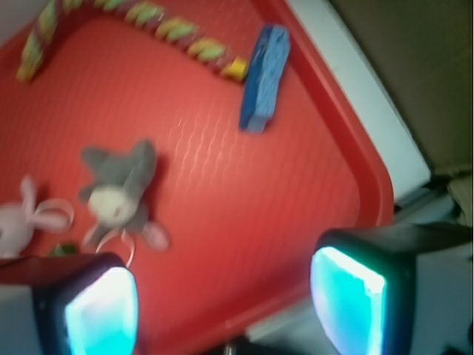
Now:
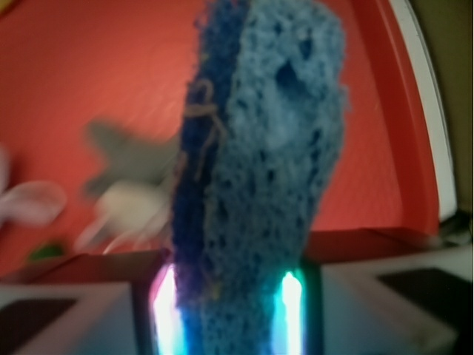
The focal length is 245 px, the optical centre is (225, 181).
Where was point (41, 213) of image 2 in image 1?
[58, 222]
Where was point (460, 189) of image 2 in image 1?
[428, 156]
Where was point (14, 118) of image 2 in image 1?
[39, 158]
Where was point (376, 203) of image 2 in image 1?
[331, 181]
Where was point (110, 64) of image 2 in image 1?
[97, 111]
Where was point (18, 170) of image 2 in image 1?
[43, 193]
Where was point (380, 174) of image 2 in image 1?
[327, 154]
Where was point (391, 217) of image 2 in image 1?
[352, 192]
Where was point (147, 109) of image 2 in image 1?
[124, 137]
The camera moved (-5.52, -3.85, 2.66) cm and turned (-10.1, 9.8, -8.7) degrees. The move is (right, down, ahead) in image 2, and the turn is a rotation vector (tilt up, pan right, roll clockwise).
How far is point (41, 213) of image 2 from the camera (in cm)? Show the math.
Match in image 1: (58, 222)
Lens distortion: too large to triangulate
Depth ≈ 13.2 cm
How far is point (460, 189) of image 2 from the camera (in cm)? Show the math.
Match in image 1: (428, 156)
Lens distortion: too large to triangulate
Depth ≈ 17.7 cm
